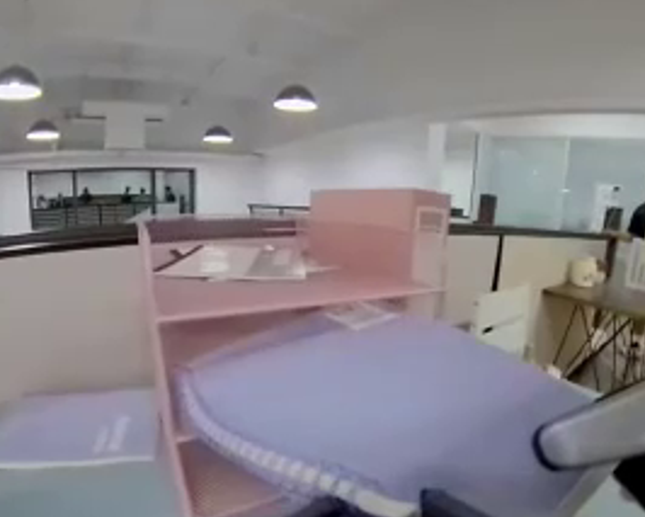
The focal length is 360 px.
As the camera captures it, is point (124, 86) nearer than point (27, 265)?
No

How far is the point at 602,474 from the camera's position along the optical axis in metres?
0.12

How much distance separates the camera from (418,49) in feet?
13.33

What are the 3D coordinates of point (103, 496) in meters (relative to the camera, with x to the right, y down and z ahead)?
(-0.248, 0.248, 0.319)

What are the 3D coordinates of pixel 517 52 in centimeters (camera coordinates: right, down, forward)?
(189.8, -216.5, 322.6)

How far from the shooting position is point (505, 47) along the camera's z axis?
331.1cm

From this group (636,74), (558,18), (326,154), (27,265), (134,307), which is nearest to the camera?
(27,265)

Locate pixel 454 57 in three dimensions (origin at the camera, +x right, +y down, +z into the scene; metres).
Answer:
(1.408, -2.295, 3.745)

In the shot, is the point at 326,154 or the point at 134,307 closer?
the point at 134,307

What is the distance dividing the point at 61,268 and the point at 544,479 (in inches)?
26.12

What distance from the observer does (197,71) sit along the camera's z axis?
5.39 m

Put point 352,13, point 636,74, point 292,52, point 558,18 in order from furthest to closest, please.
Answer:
point 292,52, point 352,13, point 558,18, point 636,74

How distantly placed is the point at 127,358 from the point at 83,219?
6.93 m

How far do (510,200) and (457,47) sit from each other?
7.887 ft

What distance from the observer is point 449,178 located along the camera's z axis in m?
5.35

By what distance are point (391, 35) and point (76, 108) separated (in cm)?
483.4

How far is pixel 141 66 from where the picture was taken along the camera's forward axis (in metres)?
5.05

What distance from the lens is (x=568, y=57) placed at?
286.5cm

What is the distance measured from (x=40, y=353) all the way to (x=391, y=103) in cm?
468.0

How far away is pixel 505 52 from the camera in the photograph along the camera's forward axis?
3.32 metres

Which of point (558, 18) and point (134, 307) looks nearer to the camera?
point (134, 307)

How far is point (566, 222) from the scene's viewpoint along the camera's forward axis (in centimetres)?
444.1

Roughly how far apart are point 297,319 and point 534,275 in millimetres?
1577
